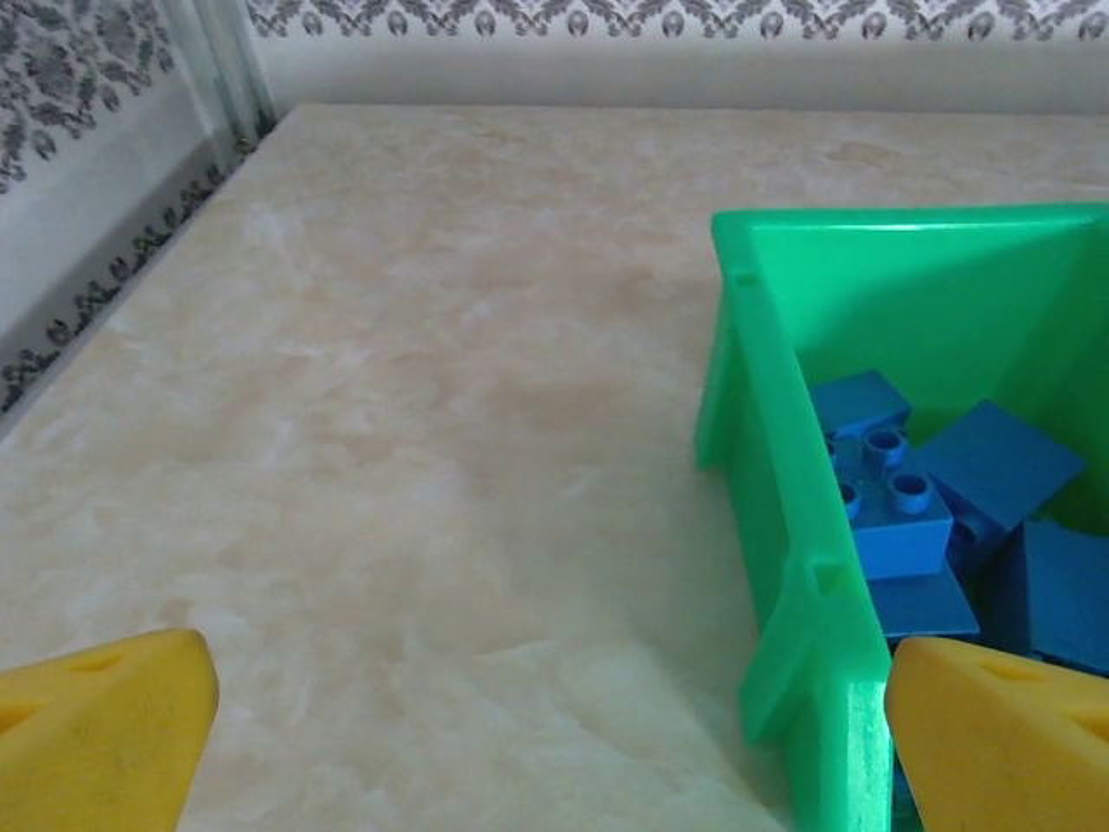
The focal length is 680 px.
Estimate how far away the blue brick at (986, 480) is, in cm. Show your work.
Real size ≈ 3.2 cm
Opposite edges: (941, 433), (1022, 519)
Size in the image = √((1022 − 941)² + (519 − 433)²) = 118 px
Depth = focal length × real size / size in the image = 680 × 3.2 / 118 = 18.4 cm
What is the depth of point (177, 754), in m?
0.087
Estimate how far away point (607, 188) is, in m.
0.372
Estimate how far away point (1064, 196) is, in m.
0.346
